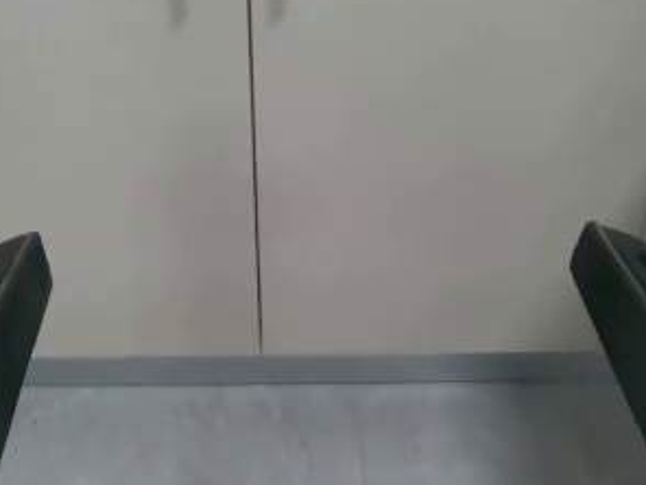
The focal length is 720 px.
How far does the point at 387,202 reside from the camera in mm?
764

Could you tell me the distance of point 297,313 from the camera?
86.3 cm

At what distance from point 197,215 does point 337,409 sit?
0.375 metres

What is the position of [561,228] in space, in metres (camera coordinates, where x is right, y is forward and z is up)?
(0.260, 0.801, 0.015)

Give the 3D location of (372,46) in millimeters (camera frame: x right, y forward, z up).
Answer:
(43, 655, 176)

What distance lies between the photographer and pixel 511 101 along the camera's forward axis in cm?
70.0

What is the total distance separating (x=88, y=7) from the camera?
23.93 inches

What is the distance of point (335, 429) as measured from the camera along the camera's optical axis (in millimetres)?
951

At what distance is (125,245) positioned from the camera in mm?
773

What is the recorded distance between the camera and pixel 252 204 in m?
0.754

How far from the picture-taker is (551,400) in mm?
999

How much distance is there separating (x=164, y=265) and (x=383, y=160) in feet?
0.892

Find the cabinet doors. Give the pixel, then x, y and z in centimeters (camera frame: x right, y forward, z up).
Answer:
(254, 79), at (-6.5, 66.5, 15.1)

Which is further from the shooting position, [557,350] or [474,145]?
[557,350]

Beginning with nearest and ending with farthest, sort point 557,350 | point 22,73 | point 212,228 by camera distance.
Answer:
point 22,73 → point 212,228 → point 557,350

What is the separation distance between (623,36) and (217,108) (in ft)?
1.230

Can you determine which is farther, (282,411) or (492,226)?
(282,411)

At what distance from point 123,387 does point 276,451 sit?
0.246 meters
